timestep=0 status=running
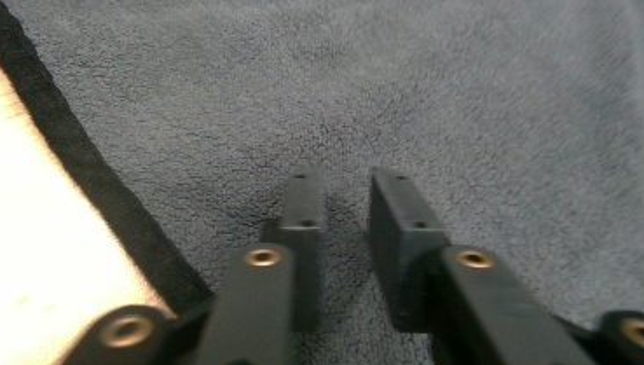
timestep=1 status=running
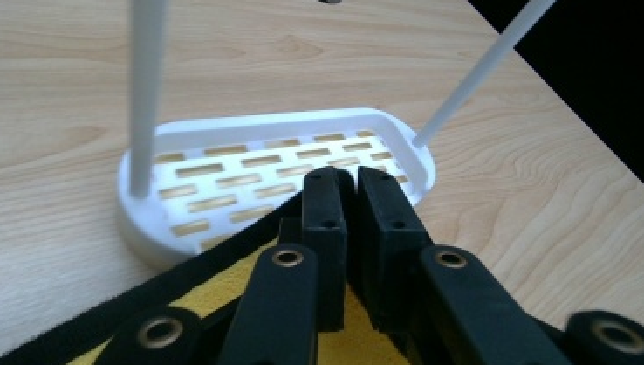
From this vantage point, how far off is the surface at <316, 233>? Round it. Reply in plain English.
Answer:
It's 7 centimeters away.
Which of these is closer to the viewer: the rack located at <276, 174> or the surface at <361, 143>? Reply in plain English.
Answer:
The rack located at <276, 174> is closest.
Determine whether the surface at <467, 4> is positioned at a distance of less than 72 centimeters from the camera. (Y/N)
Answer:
Y
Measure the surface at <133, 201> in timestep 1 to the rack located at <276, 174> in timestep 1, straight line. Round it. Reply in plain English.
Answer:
About 7 centimeters apart.
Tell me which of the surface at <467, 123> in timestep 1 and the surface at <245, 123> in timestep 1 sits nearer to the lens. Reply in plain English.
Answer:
The surface at <245, 123> in timestep 1 is closer.
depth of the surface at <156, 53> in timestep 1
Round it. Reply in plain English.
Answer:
That's 9 centimeters.
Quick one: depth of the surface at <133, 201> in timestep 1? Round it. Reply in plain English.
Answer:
Maybe 14 centimeters.
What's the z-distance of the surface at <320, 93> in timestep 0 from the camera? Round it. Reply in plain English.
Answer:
It's about 13 centimeters away.
